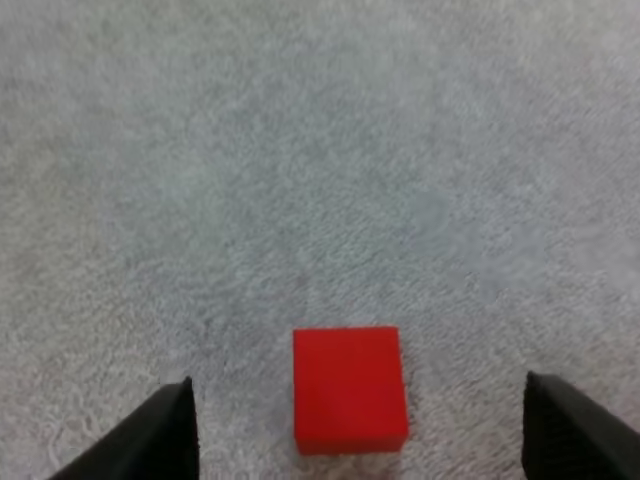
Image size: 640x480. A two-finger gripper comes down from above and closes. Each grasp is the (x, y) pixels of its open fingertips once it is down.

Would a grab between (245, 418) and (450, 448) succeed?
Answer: Yes

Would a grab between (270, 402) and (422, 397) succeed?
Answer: Yes

